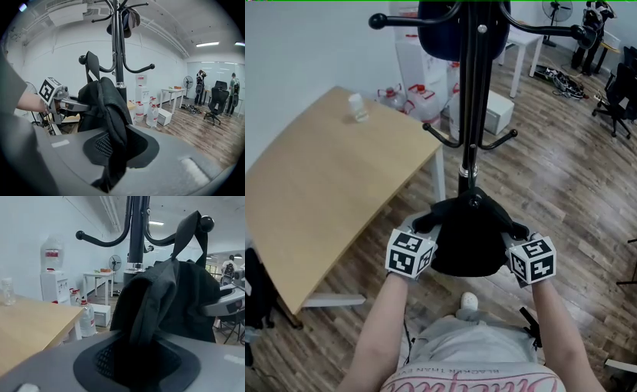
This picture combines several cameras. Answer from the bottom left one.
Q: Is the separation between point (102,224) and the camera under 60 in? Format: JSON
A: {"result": false}
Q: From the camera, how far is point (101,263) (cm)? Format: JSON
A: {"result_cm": 351.0}
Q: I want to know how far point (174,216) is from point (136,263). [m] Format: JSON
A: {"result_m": 5.284}
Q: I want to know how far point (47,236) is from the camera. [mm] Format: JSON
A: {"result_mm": 1051}
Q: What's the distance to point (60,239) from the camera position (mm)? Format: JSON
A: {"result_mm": 1081}
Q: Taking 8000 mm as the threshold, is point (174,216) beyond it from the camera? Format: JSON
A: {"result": false}
